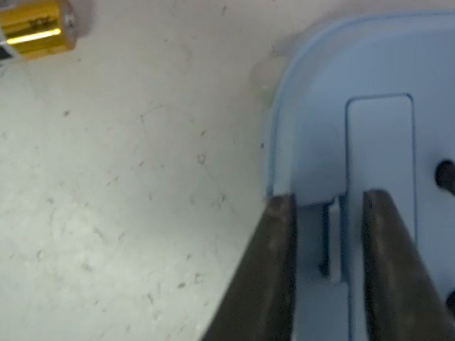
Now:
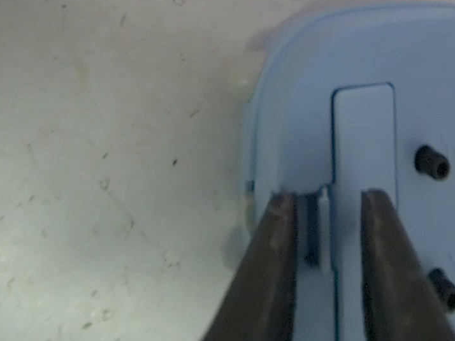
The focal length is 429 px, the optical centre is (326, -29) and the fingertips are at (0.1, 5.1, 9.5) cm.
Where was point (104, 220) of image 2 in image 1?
[200, 191]
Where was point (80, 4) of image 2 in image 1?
out of view
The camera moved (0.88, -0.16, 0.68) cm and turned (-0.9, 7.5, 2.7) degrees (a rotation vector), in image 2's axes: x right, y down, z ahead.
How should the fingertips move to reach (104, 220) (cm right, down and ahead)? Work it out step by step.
Same point in image 1: (200, 191)
Lens distortion: small
Without the rotation = (200, 191) rotated by (0.9, -7.5, -2.7) degrees = (149, 200)
Parallax in x = 149 - 104 = 45 px
Pixels from centre = 149 - 326 = -177 px
Depth = (focal length · move right - pixels from centre · move ahead) / parallax = (429 · 0.88 - (-177) · 0.68) / 45 = (377.52 - (-120.36)) / 45 = 497.88 / 45 = 11.1 cm
Right of the camera ≈ -5.8 cm
Down from the camera ≈ 6.0 cm
Offset = (right, down, depth) - fingertips = (-5.8, 6.0, 11.1) - (0.1, 5.1, 9.5) = (-5.9, 0.9, 1.6) cm
If I closed now, would that point be between the fingertips? no
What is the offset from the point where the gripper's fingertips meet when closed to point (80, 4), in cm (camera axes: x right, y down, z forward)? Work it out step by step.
Same point in image 1: out of view, so can't triangulate
Depth by eye ≈ 11.4 cm
Right of the camera = (x - centre x) · depth / focal length = (80 - 326) · 11.4 / 429 = -6.5 cm
Down from the camera = (y - centre y) · depth / focal length = (4 - (-29)) · 11.4 / 429 = 0.9 cm
Offset = (right, down, depth) - fingertips = (-6.5, 0.9, 11.4) - (0.1, 5.1, 9.5) = (-6.6, -4.2, 1.9) cm
If I closed now, would that point be between the fingertips? no
